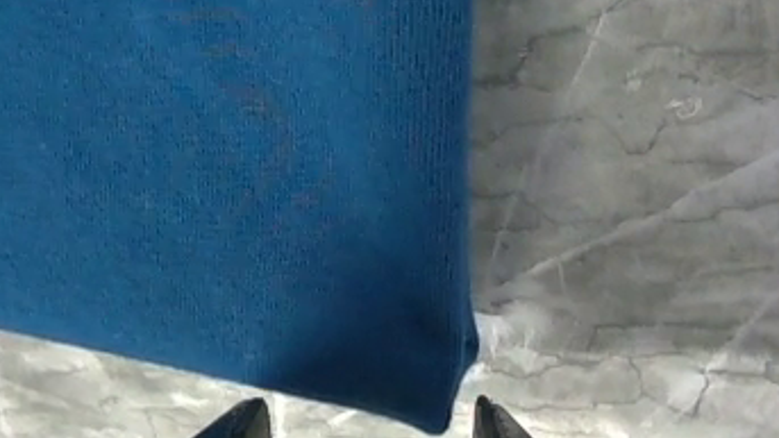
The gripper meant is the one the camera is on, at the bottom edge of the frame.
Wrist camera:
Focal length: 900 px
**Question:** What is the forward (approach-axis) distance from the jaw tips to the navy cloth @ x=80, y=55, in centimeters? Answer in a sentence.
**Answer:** Moving straight along its axis, the tool tip reaches the level of the navy cloth @ x=80, y=55 after 2.4cm.

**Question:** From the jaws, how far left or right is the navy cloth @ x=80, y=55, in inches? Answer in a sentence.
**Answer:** To line the gripper up with the navy cloth @ x=80, y=55, it needs to move 1.5in to the left.

